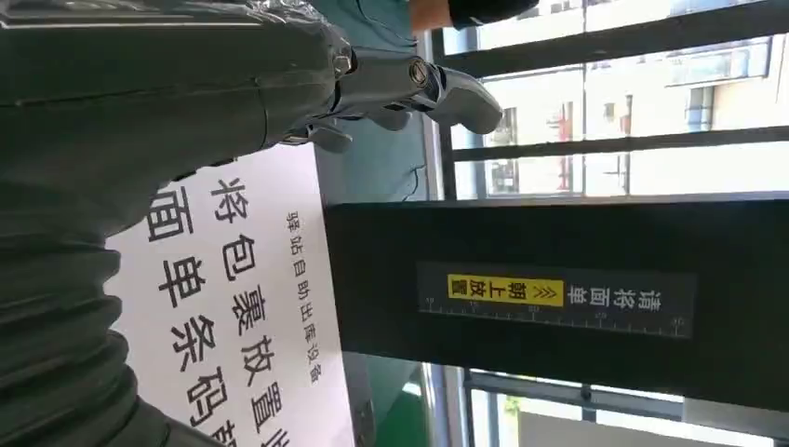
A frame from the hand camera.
* **the sign near (612, 300) actual length:** 17.4 cm
